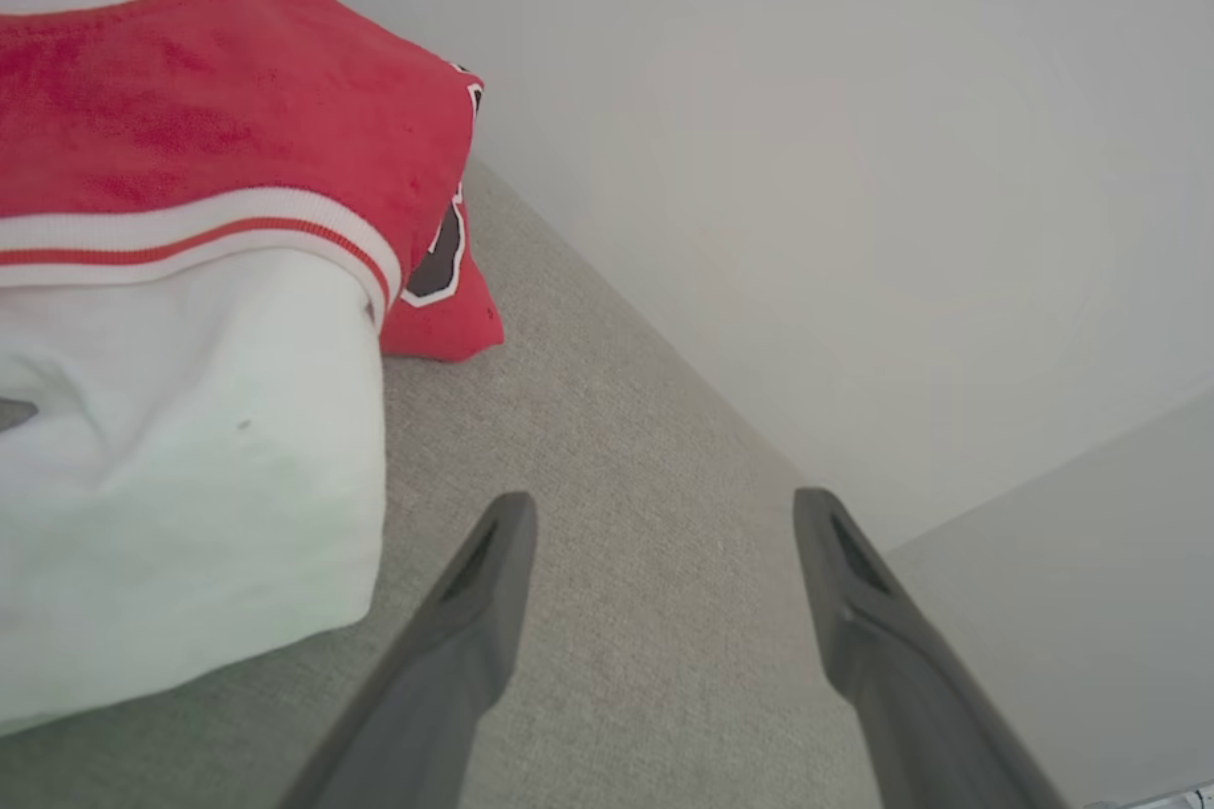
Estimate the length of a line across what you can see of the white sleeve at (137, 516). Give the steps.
True size: about 8.6 cm
Edges: (103, 286), (164, 690)
Size in the image = sqrt((164 - 103)^2 + (690 - 286)^2) = 409 px
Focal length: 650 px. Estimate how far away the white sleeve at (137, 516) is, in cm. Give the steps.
Distance from the camera = focal length * true size / size in the image = 650 * 8.6 / 409 = 13.7 cm
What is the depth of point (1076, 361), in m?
0.616
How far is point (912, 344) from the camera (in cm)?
61.0
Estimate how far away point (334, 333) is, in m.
0.148
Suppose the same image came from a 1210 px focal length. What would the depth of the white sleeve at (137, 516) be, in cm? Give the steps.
Distance from the camera = focal length * true size / size in the image = 1210 * 8.6 / 409 = 25.4 cm
